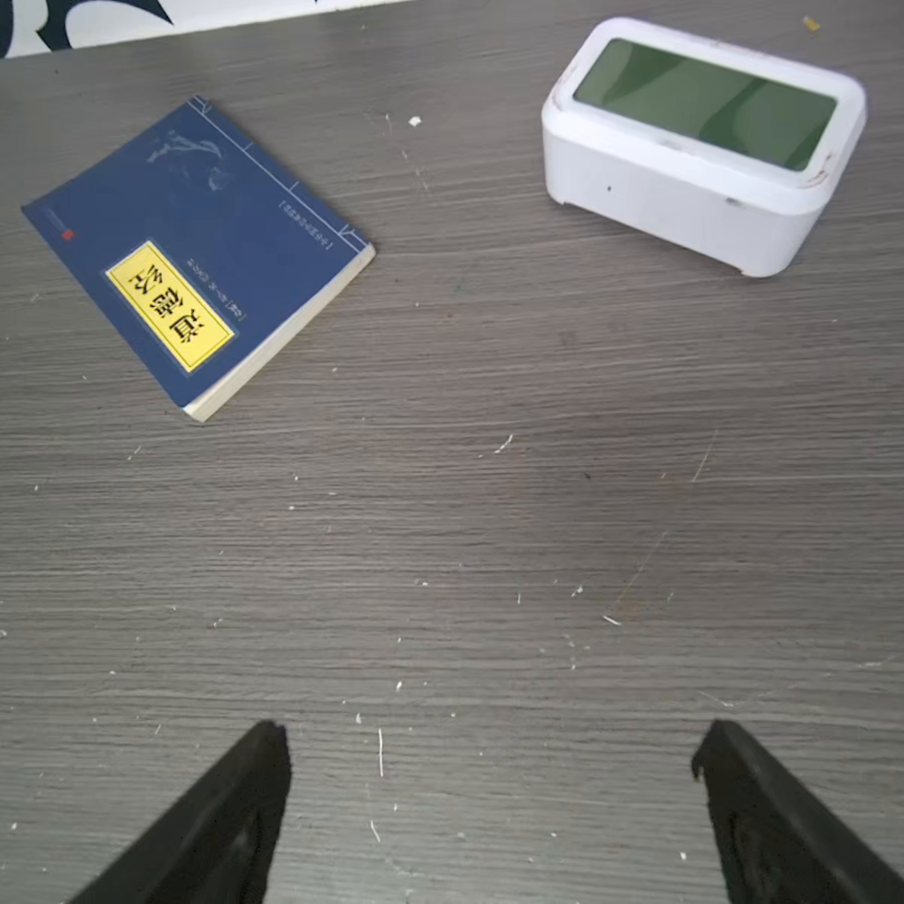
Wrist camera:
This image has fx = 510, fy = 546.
**Question:** Which way should the wrist camera pan, left or right, to bring the blue book to the middle of the image?
(A) right
(B) left
**Answer:** B

**Question:** If the camera photo were rotated 360 degrees, which side of the white digital clock would the blue book appear on: left or right?
(A) left
(B) right
**Answer:** A

